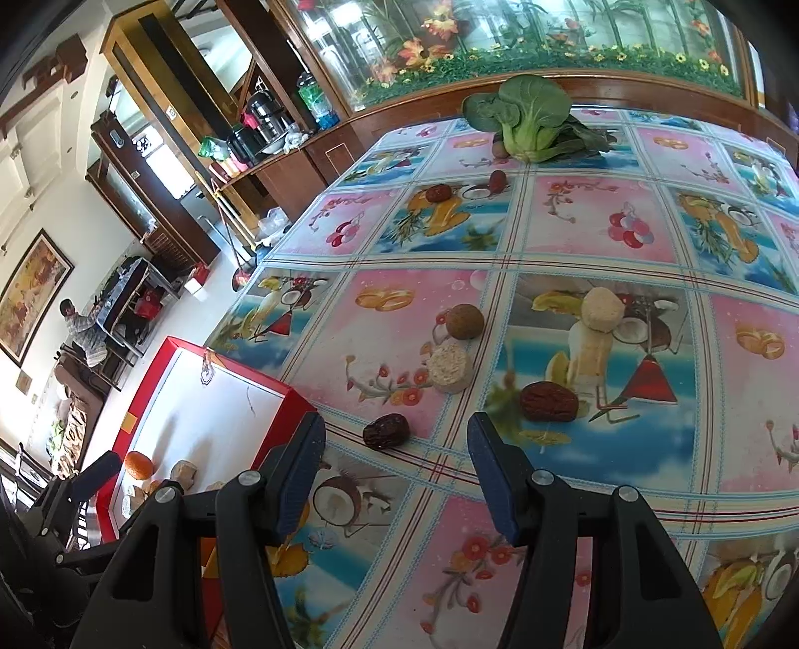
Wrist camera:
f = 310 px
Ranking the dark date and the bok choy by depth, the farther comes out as the bok choy.
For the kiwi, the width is 24 millimetres.
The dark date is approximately 18 millimetres in width.
